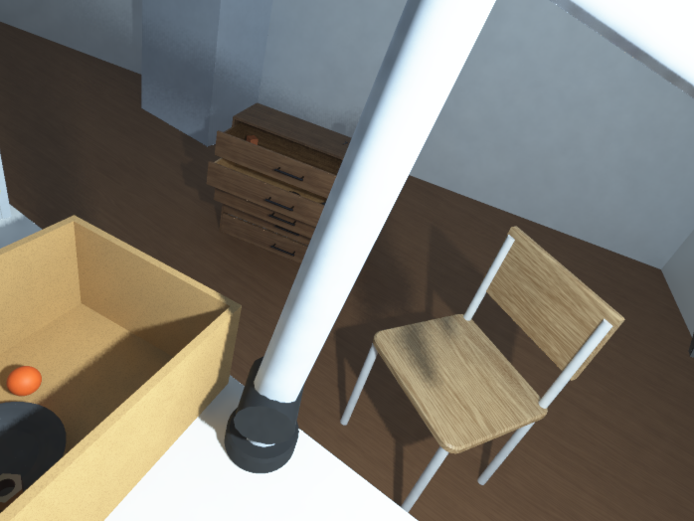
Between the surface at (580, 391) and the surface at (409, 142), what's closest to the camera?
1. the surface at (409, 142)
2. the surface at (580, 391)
1. the surface at (409, 142)
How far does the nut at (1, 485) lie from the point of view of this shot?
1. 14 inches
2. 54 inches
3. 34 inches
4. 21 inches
4. 21 inches
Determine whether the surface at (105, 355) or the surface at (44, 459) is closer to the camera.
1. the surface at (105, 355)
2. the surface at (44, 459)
2. the surface at (44, 459)
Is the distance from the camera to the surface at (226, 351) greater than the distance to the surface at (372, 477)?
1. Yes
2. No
2. No
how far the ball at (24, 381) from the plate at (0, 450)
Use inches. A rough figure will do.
3 inches.
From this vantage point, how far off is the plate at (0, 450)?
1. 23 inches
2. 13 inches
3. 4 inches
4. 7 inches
1. 23 inches
